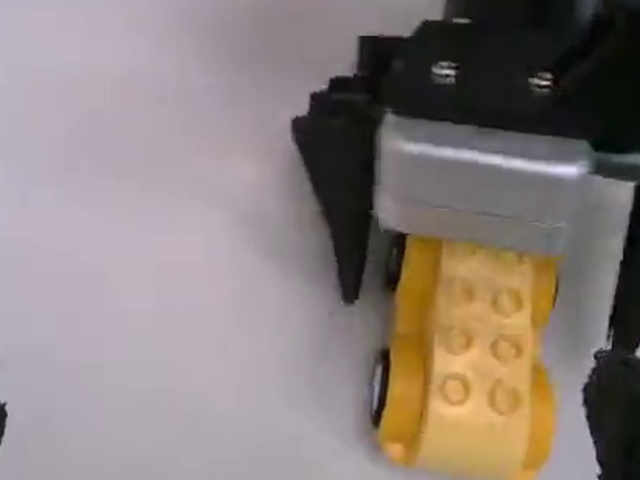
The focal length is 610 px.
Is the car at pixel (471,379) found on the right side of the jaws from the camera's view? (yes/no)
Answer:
yes
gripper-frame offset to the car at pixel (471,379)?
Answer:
right by 57 mm / down by 74 mm / forward by 74 mm
